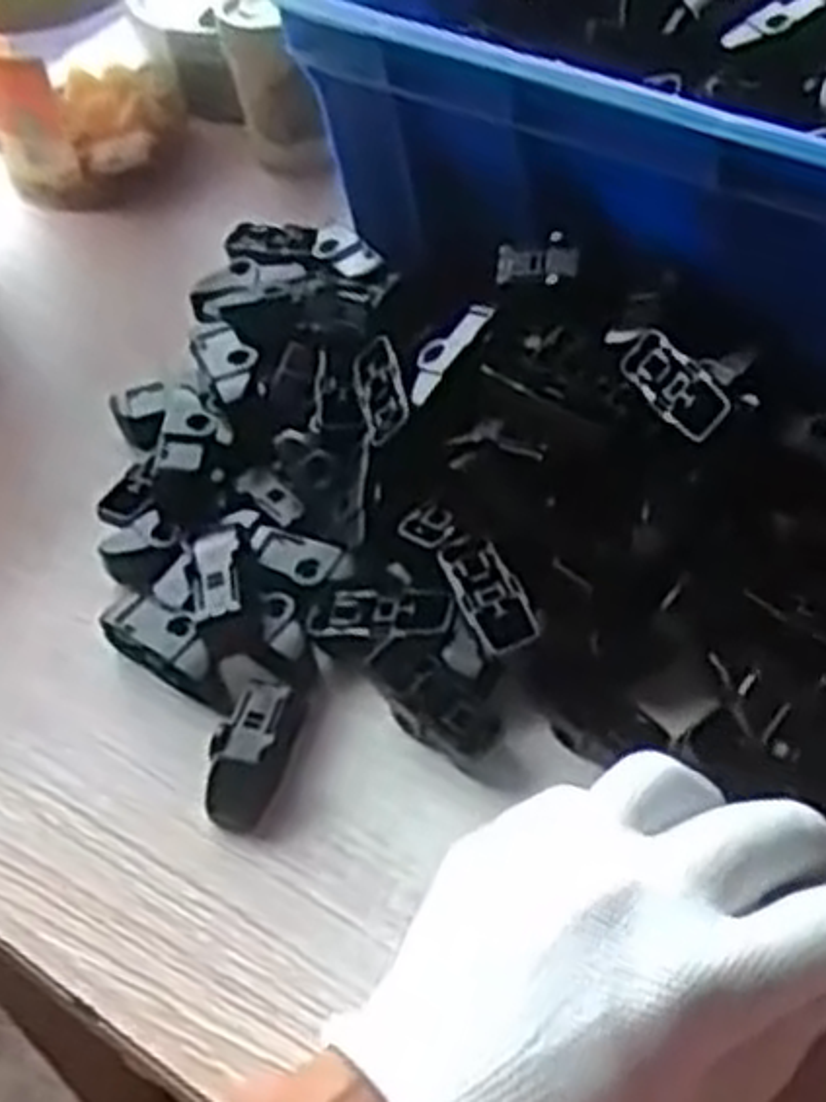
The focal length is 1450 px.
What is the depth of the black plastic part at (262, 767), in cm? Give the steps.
Endpoints: (276, 682), (223, 830)
Physical size ≈ 4.8 cm
Size in pixels = √((276 - 223)² + (830 - 682)²) = 157 px
Depth = focal length · physical size / size in pixels = 1450 · 4.8 / 157 = 44.3 cm
